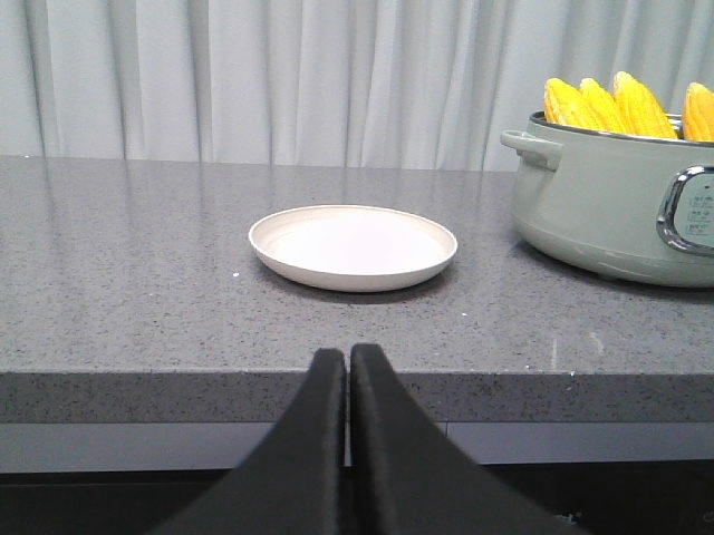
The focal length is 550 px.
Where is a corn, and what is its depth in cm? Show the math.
Location: (638, 105)
Edge pixels: (626, 118), (656, 99)
Size in pixels = √((656 - 626)² + (118 - 99)²) = 36 px
Actual size ≈ 4.0 cm
Depth = focal length · actual size / size in pixels = 550 · 4.0 / 36 = 61.1 cm
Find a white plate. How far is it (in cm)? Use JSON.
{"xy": [343, 247], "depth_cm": 54.8}
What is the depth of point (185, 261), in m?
0.520
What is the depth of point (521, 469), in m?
0.409
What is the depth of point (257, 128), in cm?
92.8
